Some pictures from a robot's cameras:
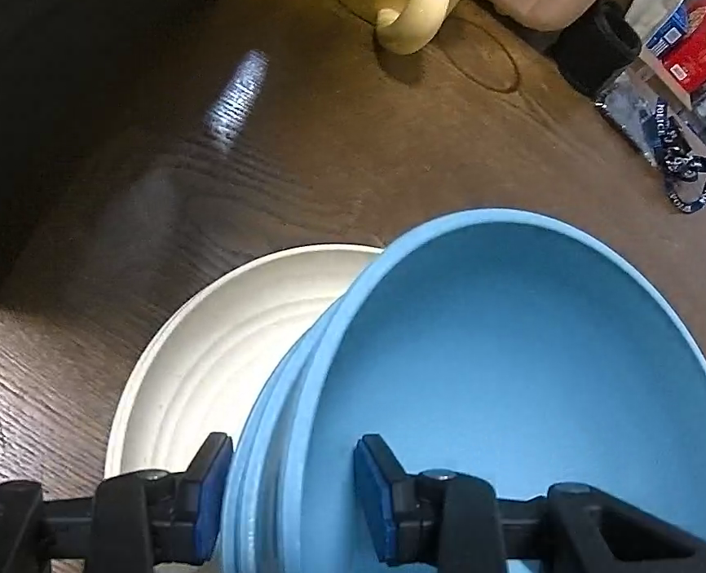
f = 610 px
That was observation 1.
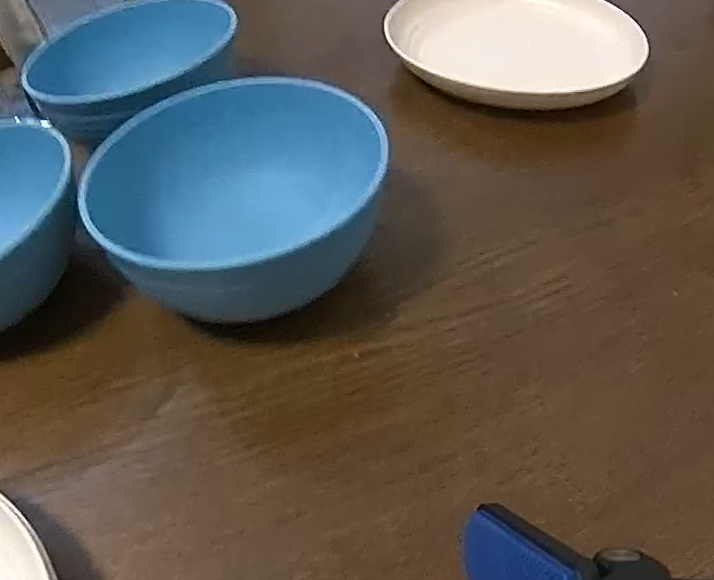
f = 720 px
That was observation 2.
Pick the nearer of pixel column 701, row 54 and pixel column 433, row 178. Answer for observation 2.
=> Pixel column 433, row 178.
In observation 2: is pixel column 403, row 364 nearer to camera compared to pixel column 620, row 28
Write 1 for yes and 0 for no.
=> 1
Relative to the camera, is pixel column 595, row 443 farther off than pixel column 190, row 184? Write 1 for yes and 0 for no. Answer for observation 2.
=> 0
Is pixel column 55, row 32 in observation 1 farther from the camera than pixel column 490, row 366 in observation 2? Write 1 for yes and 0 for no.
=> 0
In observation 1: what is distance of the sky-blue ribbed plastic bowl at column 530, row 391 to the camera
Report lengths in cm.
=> Roughly 18.1 centimeters.
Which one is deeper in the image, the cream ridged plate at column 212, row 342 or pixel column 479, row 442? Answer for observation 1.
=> The cream ridged plate at column 212, row 342.
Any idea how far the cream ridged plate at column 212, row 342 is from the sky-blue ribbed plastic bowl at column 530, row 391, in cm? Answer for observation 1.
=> Roughly 10.9 centimeters.
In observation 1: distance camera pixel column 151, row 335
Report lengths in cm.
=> Roughly 22.9 centimeters.
